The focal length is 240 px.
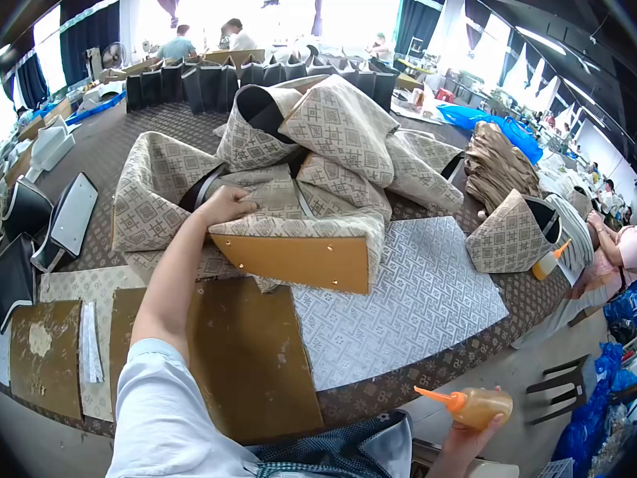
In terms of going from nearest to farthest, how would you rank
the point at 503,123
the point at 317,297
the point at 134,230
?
the point at 134,230, the point at 317,297, the point at 503,123

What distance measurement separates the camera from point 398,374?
0.397 m

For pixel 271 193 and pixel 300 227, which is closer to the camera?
pixel 300 227

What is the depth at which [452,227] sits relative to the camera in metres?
0.667

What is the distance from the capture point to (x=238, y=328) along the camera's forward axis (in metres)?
0.409

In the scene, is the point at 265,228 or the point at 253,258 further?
the point at 253,258

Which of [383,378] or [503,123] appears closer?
[383,378]

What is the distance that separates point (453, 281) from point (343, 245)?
39.2cm

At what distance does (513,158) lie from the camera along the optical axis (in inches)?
24.91

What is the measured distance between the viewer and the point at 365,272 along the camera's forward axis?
0.336 metres

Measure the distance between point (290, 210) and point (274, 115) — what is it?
251 millimetres

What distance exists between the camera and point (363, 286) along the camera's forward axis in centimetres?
34.8

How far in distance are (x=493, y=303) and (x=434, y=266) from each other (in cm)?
20.9

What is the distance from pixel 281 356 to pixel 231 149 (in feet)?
1.360

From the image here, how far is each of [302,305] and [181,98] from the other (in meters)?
1.342

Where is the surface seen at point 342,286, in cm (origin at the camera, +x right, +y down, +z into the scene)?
(3.5, 7.0, 35.7)

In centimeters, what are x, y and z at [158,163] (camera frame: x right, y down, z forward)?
(-35.8, -17.0, 44.2)

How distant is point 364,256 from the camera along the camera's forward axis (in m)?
0.326

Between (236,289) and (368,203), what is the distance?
332 millimetres

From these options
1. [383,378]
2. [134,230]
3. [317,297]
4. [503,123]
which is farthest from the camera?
[503,123]

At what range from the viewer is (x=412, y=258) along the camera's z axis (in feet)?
1.898

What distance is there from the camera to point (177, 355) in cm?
23.3

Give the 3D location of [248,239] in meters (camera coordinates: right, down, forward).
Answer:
(-0.111, 0.001, 0.380)
